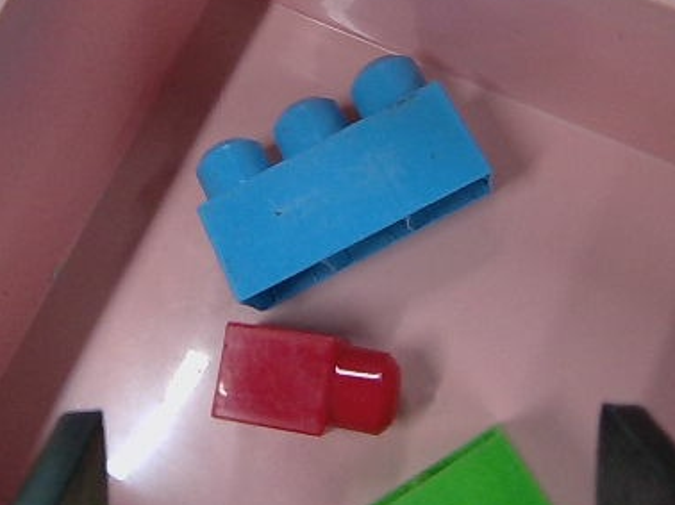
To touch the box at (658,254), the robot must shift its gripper 4.6 inches to the right, 0.0 inches up and 5.0 inches forward.
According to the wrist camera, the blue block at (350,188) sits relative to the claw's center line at 1.0 inches up.
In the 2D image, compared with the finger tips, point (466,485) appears lower.
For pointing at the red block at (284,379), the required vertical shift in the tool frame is down.
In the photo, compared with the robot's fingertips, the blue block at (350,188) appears higher.
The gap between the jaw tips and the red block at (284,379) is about 4.4 inches.
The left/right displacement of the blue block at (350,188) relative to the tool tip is 0.4 inches to the right.
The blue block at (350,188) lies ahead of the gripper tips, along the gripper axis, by 4.9 inches.
